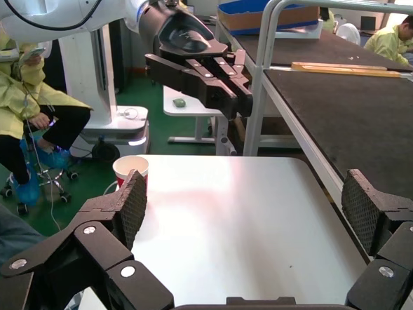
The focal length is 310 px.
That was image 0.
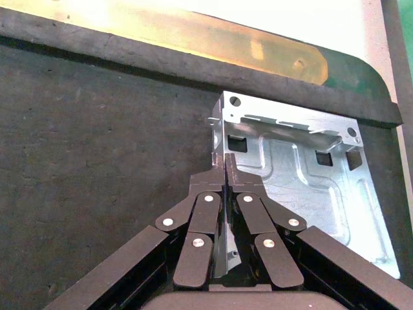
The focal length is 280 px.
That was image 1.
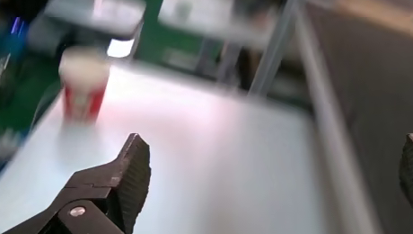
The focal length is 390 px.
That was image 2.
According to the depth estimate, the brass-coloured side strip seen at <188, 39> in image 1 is 0.21 m from the camera.
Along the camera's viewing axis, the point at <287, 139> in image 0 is 1.39 m out.
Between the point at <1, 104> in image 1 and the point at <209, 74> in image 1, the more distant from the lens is the point at <209, 74> in image 1.
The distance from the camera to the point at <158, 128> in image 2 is 0.70 m.
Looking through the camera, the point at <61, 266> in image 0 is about 0.09 m away.
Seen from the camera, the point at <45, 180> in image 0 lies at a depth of 2.24 m.
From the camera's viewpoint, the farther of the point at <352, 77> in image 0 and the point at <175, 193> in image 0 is the point at <352, 77> in image 0.
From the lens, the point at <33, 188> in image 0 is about 1.94 m away.
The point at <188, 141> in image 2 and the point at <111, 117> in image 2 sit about 0.14 m from each other.
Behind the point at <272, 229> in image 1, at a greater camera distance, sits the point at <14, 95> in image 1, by 0.07 m.
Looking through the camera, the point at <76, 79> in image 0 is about 2.27 m away.
